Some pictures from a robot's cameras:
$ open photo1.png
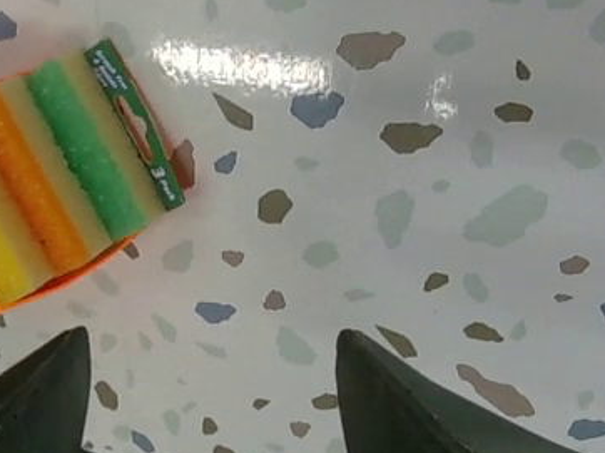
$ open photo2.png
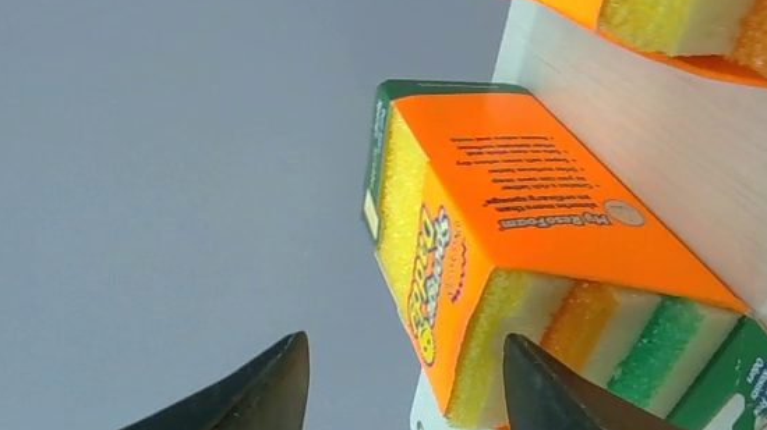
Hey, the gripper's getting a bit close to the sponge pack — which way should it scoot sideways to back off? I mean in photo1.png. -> Right.
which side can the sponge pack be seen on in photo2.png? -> Right.
